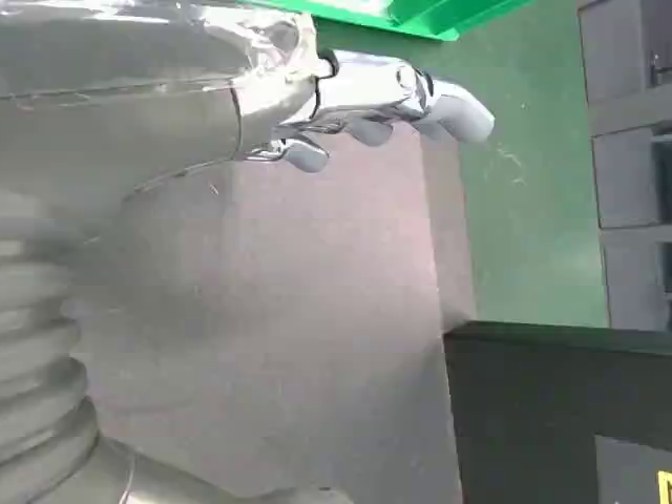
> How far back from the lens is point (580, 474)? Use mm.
It's roughly 232 millimetres from the lens.
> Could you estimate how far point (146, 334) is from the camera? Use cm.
Depth: 17.3 centimetres.
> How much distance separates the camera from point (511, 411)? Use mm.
Looks like 261 millimetres.
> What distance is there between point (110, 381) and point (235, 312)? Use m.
Approximately 0.052 metres.
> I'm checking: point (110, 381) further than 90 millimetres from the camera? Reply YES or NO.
YES.
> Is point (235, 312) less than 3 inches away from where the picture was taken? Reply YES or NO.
NO.
